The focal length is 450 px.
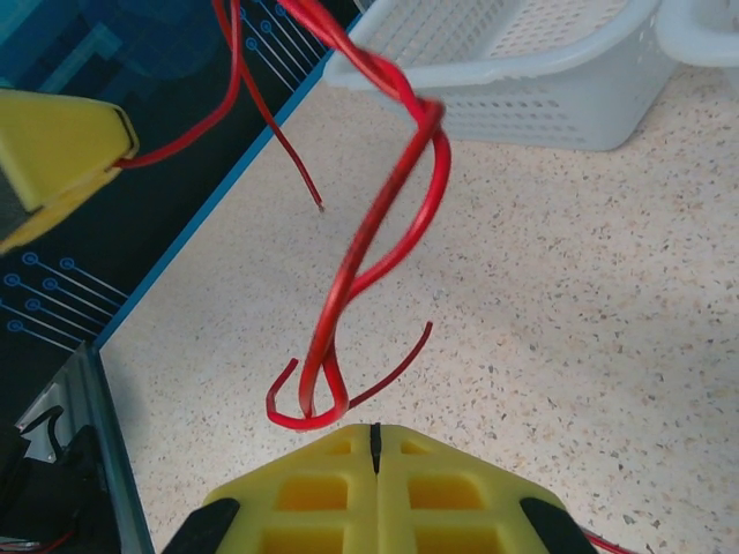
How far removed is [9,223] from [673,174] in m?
0.32

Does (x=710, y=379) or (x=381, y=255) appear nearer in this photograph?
(x=710, y=379)

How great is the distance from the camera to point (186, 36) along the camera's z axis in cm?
64.1

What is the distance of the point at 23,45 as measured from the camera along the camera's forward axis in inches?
21.59

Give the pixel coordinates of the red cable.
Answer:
[393,219]

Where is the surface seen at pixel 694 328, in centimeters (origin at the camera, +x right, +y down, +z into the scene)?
(15.3, 2.2, 21.1)

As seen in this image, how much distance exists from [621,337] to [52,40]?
27.78 inches

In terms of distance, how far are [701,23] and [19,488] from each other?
21.02 inches

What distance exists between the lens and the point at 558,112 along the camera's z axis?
264 millimetres

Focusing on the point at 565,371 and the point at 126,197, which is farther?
the point at 126,197

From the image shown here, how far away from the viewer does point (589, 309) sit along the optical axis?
0.25 metres

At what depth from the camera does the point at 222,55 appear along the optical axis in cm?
67.5

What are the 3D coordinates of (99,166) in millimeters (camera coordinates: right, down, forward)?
(-90, -38, 148)

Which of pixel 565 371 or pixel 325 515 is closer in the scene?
pixel 325 515

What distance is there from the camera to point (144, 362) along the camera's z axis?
52.4cm

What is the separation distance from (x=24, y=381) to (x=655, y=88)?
0.82 metres

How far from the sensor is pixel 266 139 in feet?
2.35

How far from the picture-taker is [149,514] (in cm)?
37.1
